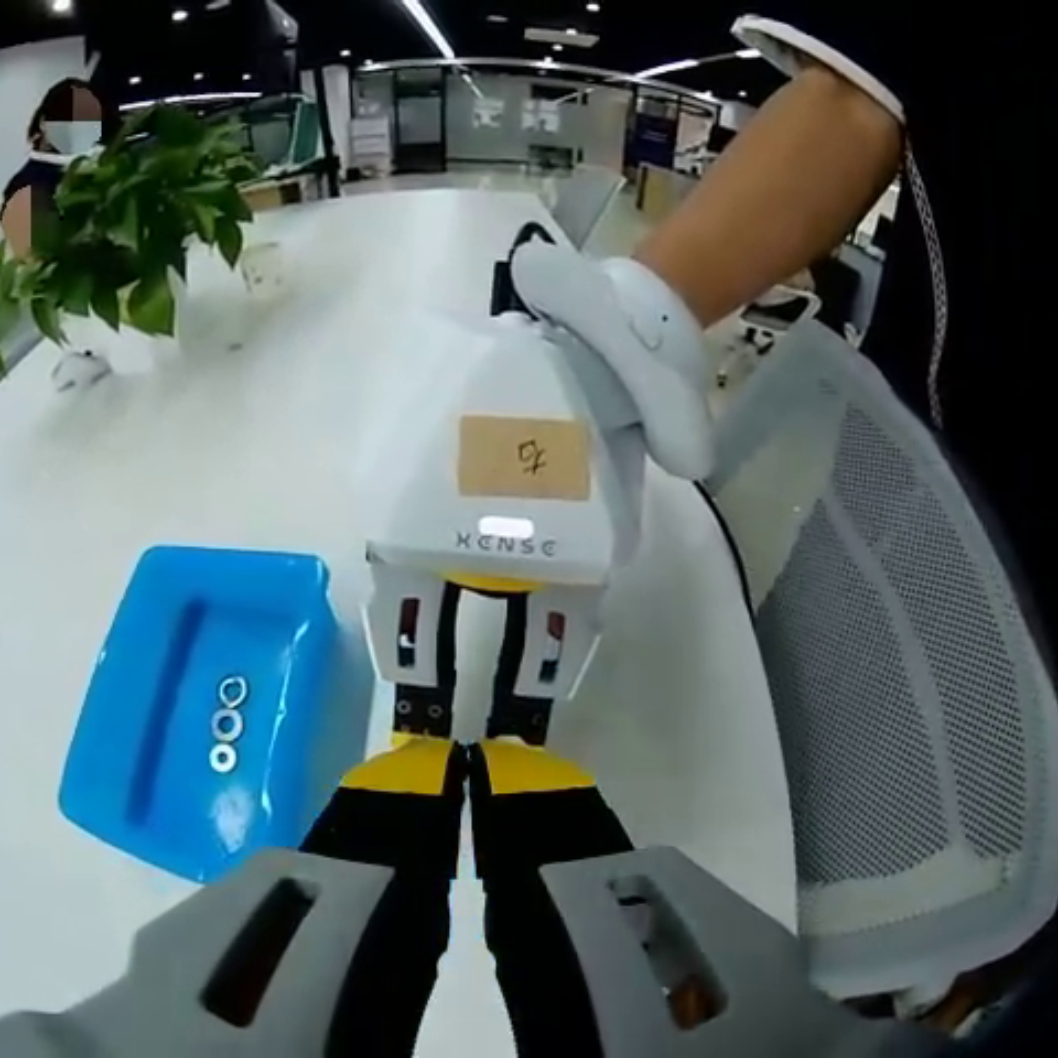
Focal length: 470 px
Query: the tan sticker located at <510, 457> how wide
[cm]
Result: 1.5 cm wide.
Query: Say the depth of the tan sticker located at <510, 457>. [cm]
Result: Looks like 8.8 cm.
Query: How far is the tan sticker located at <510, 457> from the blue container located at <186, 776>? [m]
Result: It comes to 0.239 m.
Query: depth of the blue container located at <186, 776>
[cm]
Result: It's about 19.3 cm away.
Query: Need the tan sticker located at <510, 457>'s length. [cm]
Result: close to 2.5 cm
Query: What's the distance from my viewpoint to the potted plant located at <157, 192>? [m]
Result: Depth: 0.294 m.
